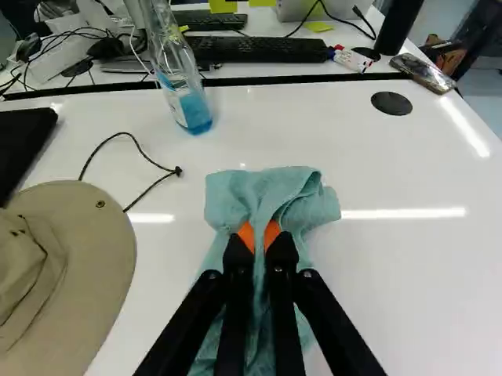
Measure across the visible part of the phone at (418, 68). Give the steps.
Real size ≈ 17.1 cm
Edges: (396, 54), (451, 89)
Size in the image = √((451 - 396)² + (89 - 54)²) = 65 px
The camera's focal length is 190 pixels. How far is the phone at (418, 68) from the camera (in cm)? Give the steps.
Distance = focal length × real size / size in the image = 190 × 17.1 / 65 = 50.0 cm
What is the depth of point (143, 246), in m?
0.269
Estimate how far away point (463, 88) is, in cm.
176.4
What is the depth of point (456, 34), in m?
1.596
